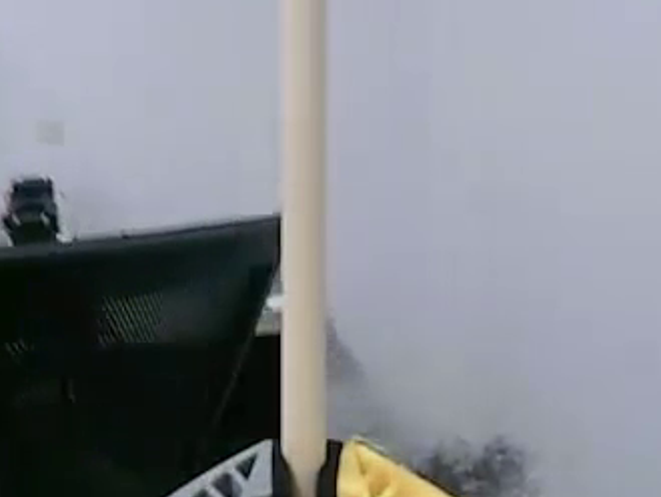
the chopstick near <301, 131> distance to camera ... 0.4 ft
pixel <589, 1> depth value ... 3.7 ft
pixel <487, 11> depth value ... 4.4 ft
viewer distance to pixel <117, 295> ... 1.6 ft
